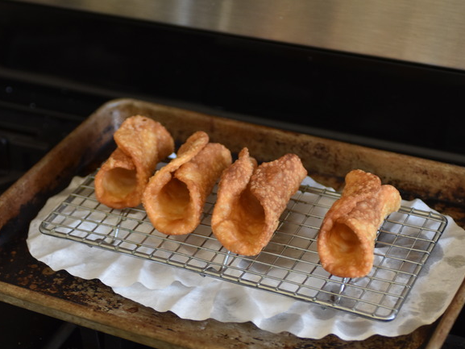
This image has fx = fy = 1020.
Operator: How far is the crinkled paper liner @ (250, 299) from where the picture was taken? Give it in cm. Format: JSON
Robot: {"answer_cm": 84.2}
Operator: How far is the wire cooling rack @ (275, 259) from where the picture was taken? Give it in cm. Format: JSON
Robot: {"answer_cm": 88.2}
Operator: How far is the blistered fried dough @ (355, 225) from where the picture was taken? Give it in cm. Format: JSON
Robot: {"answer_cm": 82.7}
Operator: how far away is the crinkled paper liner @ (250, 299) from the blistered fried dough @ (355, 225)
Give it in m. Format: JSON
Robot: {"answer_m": 0.106}
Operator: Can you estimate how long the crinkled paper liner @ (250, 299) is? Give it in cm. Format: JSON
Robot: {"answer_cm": 35.3}
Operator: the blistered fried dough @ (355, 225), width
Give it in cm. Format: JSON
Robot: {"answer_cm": 4.4}
